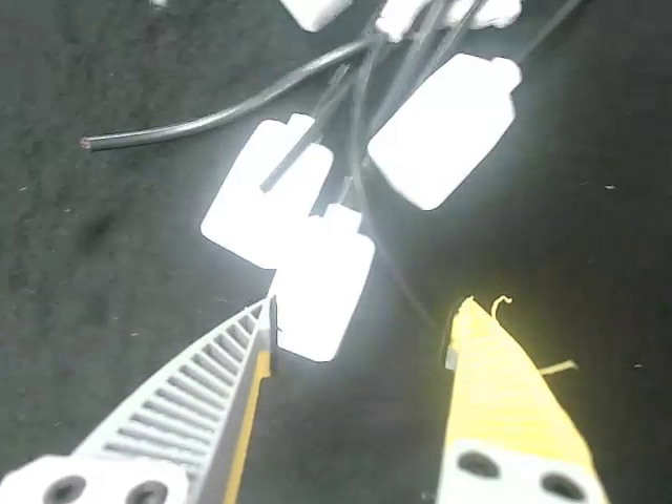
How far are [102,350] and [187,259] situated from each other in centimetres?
5.2

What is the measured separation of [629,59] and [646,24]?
0.014m

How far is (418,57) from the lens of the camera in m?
0.168

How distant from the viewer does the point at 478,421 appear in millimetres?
85

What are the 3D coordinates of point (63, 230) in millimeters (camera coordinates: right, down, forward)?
(-105, -6, 194)

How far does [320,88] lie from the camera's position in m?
0.182

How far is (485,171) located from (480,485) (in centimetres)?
13.5

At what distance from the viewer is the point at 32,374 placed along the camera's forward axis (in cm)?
20.0

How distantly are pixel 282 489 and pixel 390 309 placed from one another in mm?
85

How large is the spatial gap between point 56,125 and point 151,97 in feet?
0.132

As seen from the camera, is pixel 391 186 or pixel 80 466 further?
pixel 391 186

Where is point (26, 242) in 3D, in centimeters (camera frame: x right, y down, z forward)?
(-12.1, -0.1, 19.5)

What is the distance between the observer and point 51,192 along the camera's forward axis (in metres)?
0.193

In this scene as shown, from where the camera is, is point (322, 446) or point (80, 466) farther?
point (322, 446)

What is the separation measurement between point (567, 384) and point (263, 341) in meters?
0.139

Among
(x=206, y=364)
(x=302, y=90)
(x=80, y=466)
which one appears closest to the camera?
(x=80, y=466)

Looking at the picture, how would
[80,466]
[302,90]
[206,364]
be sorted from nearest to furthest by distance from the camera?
[80,466]
[206,364]
[302,90]

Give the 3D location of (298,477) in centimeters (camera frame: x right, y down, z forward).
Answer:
(-1.0, 9.3, 19.3)

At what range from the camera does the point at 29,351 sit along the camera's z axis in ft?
0.654

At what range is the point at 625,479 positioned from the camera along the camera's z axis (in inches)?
7.56

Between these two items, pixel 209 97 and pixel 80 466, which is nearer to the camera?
pixel 80 466

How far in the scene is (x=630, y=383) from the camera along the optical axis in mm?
188

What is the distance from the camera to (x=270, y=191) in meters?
0.167
